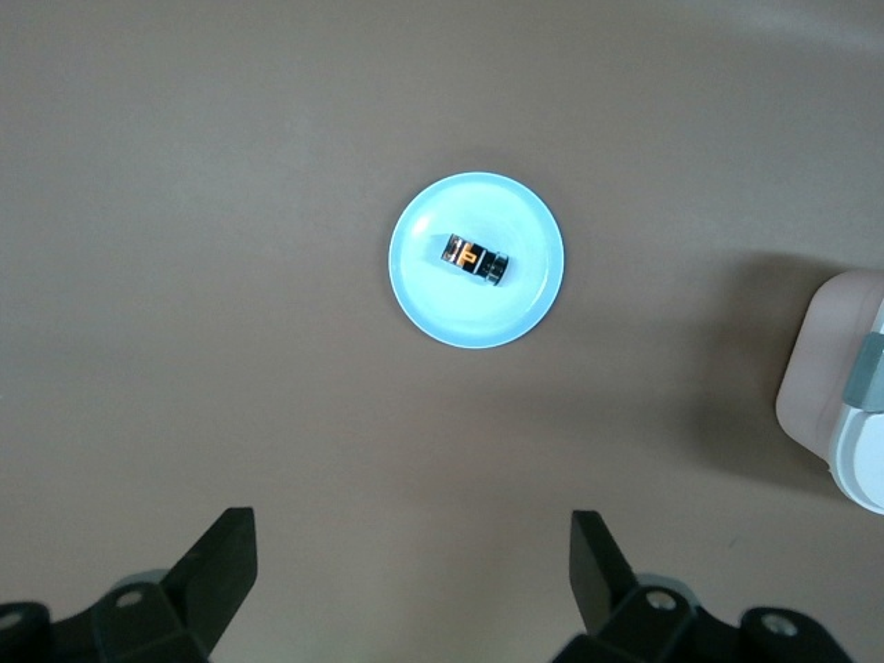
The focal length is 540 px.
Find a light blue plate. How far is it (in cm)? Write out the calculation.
Pixel: (486, 207)
Opposite edges: (476, 173), (476, 347)
Size in the image = 347 − 173 = 174 px
Actual size ≈ 18.5 cm
Depth = focal length × actual size ÷ size in the image = 540 × 18.5 ÷ 174 = 57.4 cm
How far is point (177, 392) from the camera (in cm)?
61.6
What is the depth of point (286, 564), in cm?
64.9
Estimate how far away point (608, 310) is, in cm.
59.2
